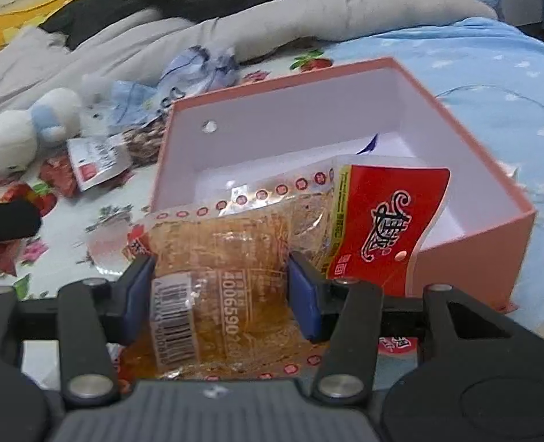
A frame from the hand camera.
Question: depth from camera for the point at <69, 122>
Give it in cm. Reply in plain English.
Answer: About 69 centimetres.

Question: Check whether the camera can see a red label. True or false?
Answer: True

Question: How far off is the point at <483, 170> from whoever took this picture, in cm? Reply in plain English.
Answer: That's 35 centimetres.

